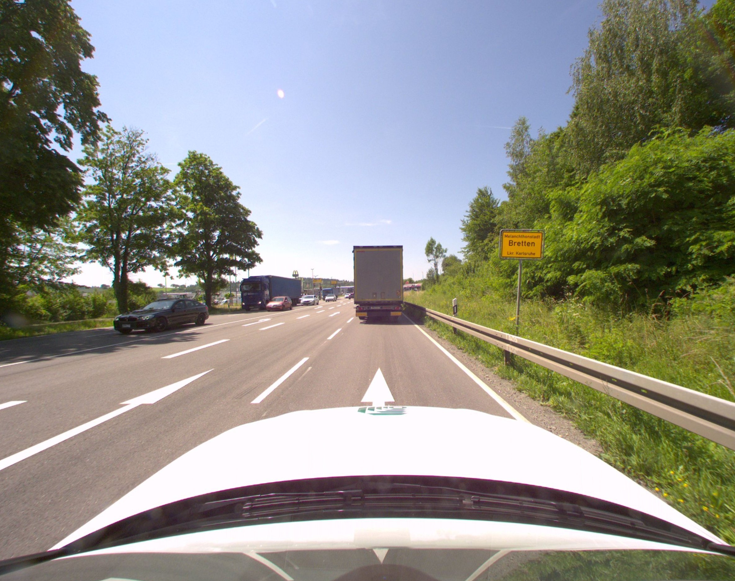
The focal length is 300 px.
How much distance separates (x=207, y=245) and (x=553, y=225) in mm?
36890

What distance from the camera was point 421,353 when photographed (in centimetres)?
747

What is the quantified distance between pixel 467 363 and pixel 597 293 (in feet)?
13.6

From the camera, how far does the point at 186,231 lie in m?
32.4

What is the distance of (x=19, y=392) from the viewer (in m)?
5.22

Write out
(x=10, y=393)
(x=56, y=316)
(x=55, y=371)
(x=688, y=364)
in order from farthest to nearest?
(x=56, y=316), (x=55, y=371), (x=10, y=393), (x=688, y=364)

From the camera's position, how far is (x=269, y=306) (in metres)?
35.7

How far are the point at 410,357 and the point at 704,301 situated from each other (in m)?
6.12

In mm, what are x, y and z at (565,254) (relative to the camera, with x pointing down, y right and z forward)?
(-1137, 6465, 9598)

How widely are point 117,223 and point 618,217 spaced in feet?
118

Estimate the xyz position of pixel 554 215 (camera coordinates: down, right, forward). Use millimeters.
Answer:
(-2816, 7127, 11204)

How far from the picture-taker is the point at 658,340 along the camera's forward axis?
17.8 feet

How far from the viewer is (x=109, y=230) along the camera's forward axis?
29.8 m

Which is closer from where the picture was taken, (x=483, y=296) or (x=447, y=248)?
(x=483, y=296)

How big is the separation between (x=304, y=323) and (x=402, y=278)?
5.62 m

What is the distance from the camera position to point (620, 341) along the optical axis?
6.10 metres

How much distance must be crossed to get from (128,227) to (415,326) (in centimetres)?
3257

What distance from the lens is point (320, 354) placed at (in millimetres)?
7831

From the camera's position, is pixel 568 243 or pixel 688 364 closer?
pixel 688 364

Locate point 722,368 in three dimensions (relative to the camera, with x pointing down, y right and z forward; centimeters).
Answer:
(109, 502, 408)

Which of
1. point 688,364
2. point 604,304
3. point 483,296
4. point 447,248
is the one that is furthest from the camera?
point 447,248

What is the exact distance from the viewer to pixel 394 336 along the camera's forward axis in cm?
1073

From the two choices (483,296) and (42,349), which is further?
(483,296)
